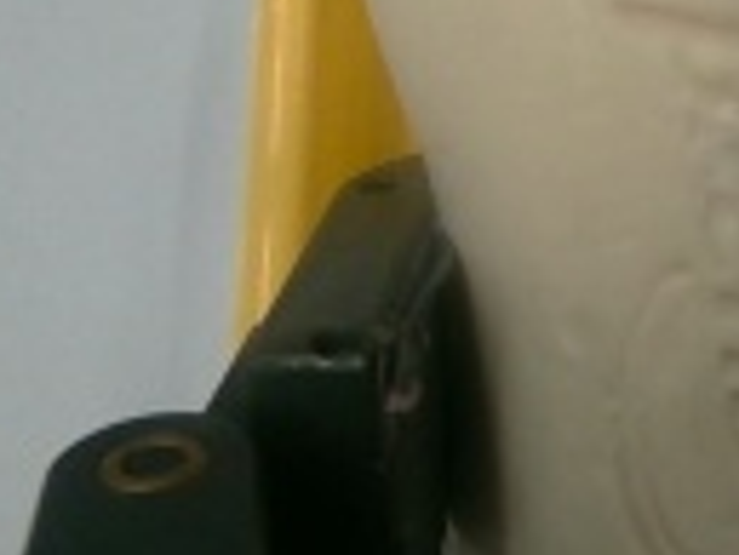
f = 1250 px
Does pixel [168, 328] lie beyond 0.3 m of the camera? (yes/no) No
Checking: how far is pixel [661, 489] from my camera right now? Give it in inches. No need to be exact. 3
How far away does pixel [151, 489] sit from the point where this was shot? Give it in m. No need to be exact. 0.07
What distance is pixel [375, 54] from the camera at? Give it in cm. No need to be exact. 14
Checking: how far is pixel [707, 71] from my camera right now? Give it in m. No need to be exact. 0.07
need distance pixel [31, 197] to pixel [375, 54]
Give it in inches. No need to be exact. 2
